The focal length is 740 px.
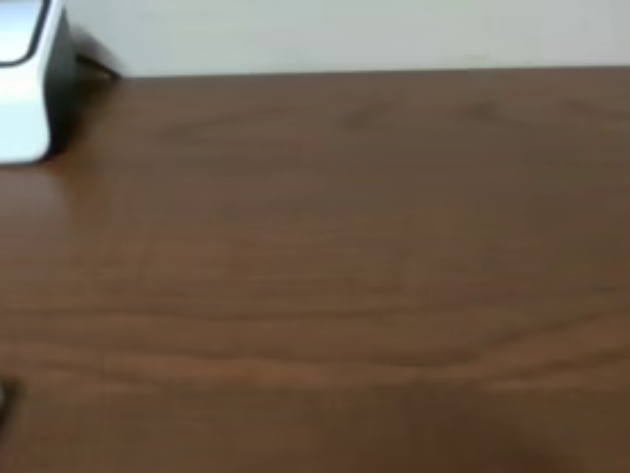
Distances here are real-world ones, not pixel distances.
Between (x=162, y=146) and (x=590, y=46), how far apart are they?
340 millimetres

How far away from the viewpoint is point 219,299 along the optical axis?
37.4 cm

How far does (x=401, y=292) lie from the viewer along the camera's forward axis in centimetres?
37.0

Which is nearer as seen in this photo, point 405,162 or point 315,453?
point 315,453

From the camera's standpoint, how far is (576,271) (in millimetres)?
377

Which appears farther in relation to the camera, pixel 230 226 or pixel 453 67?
pixel 453 67

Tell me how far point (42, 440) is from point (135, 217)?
162mm

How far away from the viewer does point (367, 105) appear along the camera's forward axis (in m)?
0.545

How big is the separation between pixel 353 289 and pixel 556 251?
11.1cm

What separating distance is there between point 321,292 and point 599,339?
0.132 meters

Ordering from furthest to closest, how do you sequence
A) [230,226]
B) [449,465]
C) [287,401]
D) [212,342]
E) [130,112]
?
[130,112] → [230,226] → [212,342] → [287,401] → [449,465]

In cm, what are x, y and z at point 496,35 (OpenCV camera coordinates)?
(14.3, -15.8, 56.8)

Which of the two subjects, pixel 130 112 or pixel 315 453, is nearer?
pixel 315 453

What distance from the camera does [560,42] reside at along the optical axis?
0.570 meters

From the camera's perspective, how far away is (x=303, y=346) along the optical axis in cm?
34.4

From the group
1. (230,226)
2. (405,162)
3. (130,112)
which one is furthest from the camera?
(130,112)

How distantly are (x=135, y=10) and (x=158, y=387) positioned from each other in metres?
0.353

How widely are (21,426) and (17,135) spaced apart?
0.233m

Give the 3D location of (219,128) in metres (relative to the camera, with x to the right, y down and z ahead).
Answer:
(-0.068, -0.078, 0.525)

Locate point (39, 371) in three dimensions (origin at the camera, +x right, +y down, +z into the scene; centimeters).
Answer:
(-12.5, 6.1, 33.9)

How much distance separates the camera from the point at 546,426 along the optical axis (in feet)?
0.982

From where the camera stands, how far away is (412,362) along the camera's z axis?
33.2 cm

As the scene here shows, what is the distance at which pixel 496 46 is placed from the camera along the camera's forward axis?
57.5 centimetres
